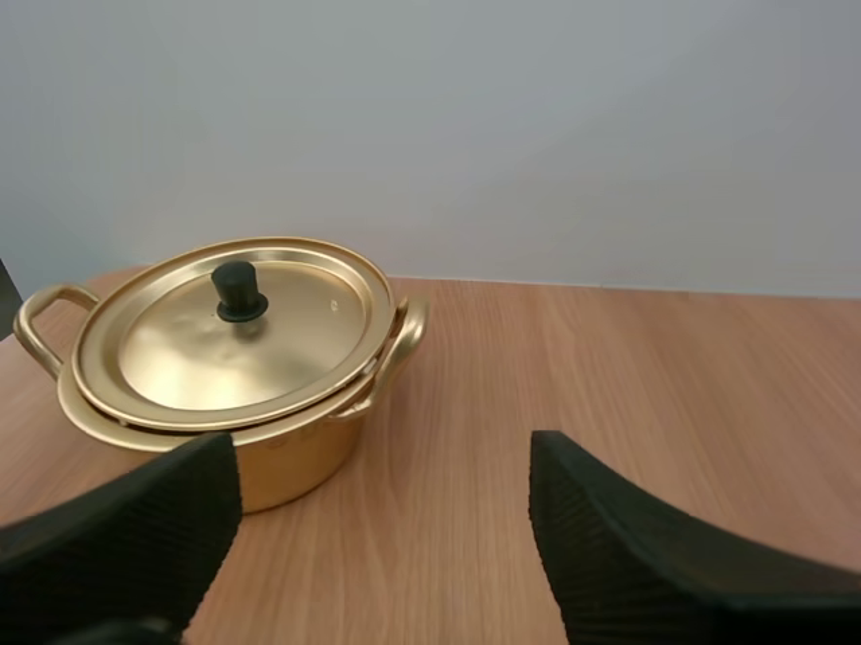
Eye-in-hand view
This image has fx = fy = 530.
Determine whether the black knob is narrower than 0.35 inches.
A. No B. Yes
A.
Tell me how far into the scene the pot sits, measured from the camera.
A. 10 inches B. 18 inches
A.
